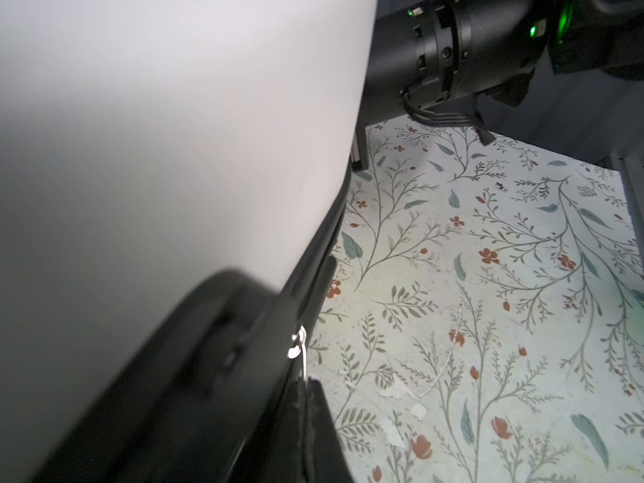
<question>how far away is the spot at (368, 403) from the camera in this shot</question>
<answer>18.4 cm</answer>
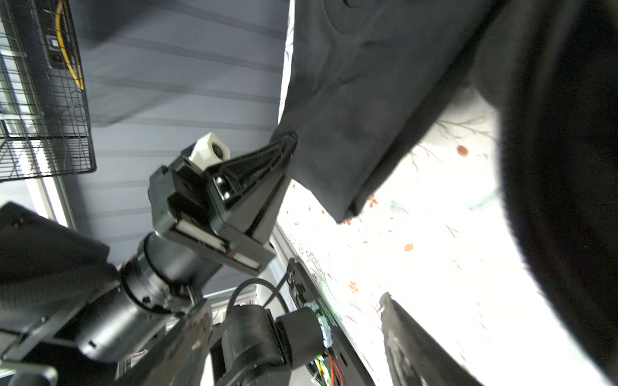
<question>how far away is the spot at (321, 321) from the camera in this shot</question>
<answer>30.6 cm</answer>
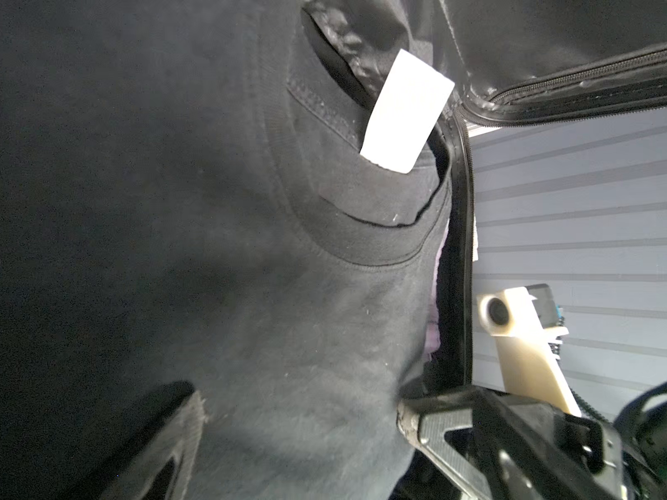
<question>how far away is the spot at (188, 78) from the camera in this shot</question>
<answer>8.7 cm</answer>
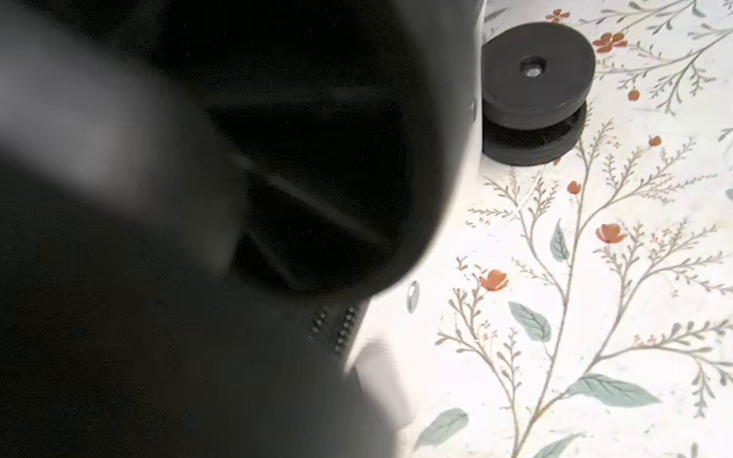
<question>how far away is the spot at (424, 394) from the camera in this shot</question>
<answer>21.3 cm</answer>
